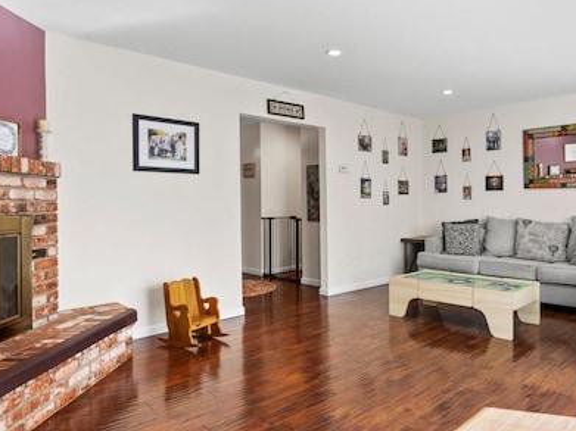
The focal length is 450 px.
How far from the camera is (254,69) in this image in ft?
14.3

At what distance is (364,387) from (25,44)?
3.30 metres

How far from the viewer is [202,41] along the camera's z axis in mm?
3672

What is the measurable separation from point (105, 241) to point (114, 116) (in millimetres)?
1035

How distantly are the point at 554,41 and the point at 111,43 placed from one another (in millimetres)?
3624

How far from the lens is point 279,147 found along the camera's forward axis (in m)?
7.51

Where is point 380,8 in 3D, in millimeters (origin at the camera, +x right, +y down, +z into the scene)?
(634, -1406, 2917)

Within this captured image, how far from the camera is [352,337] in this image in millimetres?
3785

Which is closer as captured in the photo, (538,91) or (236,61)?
(236,61)

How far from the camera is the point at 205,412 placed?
2.58 metres

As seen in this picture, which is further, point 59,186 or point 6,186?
point 59,186

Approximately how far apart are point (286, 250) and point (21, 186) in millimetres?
4768

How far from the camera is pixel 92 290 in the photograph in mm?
3840

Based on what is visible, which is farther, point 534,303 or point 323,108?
point 323,108

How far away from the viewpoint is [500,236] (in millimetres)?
5393

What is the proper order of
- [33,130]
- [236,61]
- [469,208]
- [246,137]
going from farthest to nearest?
1. [246,137]
2. [469,208]
3. [236,61]
4. [33,130]

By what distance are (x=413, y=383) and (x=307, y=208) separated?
4259 mm

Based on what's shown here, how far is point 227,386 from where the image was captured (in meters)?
2.92

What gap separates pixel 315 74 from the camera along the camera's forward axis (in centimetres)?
446

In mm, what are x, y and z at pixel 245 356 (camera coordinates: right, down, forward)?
(-298, 1060, 3462)

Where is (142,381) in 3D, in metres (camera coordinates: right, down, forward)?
(-0.91, 1.07, 3.08)

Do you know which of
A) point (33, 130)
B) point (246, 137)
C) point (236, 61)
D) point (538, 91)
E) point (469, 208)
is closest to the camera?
point (33, 130)

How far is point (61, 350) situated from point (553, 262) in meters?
4.74
